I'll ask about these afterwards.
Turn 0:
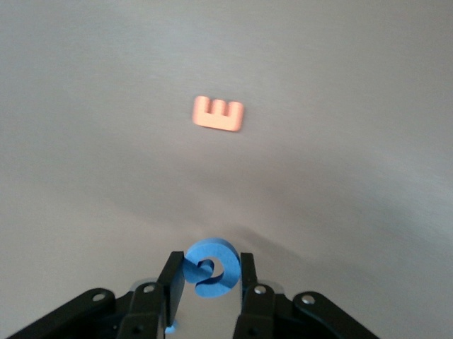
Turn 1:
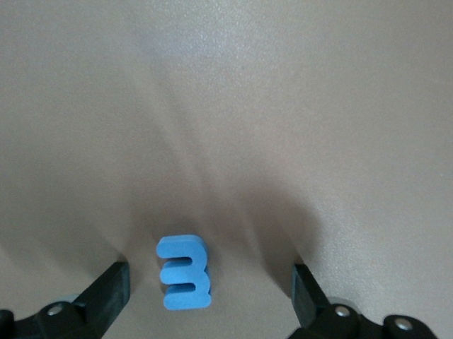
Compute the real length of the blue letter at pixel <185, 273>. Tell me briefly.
I'd put the blue letter at pixel <185, 273> at 3.7 cm.
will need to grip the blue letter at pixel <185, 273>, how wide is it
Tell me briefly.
My estimate is 2.3 cm.
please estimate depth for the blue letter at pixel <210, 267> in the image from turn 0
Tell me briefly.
Roughly 15.0 cm from the viewpoint.
